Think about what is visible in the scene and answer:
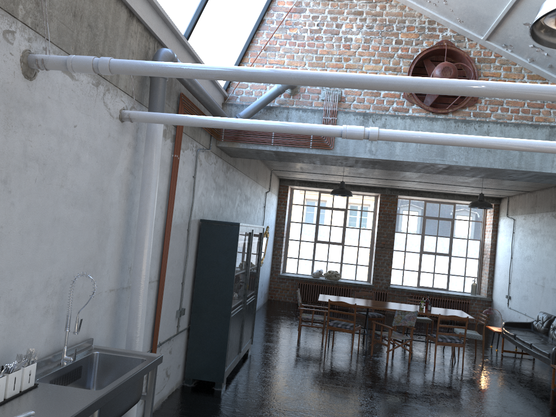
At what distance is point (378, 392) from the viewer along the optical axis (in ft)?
23.4

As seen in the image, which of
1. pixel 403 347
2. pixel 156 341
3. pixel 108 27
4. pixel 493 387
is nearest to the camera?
pixel 108 27

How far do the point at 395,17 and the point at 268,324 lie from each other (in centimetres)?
729

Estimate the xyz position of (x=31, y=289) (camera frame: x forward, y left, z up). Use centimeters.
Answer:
(311, 160, -52)

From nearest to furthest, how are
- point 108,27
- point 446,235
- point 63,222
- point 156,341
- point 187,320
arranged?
point 63,222, point 108,27, point 156,341, point 187,320, point 446,235

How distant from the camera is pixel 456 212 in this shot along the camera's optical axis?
15.7 metres

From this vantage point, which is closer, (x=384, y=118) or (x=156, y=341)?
(x=156, y=341)

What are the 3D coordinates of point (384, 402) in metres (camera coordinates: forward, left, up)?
(6.75, -1.49, -2.71)

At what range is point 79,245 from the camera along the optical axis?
144 inches

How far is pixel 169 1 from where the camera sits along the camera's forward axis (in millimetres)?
4833

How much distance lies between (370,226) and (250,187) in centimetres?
671

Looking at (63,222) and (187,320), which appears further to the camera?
(187,320)

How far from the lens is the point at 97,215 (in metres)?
3.88

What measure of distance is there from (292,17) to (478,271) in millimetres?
11318

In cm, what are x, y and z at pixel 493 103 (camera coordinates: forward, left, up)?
(696, -312, 152)

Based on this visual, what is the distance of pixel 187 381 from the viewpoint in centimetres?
663

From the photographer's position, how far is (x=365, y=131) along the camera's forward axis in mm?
3866

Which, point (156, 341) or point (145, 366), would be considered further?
point (156, 341)

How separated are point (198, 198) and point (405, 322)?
15.6ft

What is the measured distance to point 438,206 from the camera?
51.6 ft

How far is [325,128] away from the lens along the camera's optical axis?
3905mm

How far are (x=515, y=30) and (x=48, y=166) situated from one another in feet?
19.5

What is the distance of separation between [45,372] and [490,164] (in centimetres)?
606
